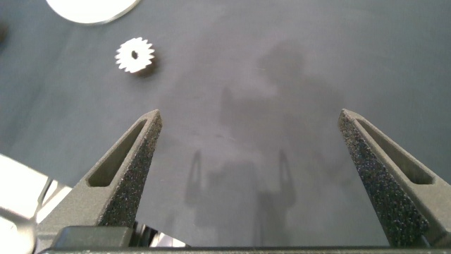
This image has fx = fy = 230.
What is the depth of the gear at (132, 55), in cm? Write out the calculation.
True span ≈ 4.5 cm
Edge pixels: (117, 64), (150, 47)
Span in pixels = √((150 − 117)² + (64 − 47)²) = 37 px
Distance = focal length × true span / span in pixels = 230 × 4.5 / 37 = 28.0 cm
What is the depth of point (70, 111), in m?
0.298
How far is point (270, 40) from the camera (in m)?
0.303
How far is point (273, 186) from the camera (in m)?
0.280
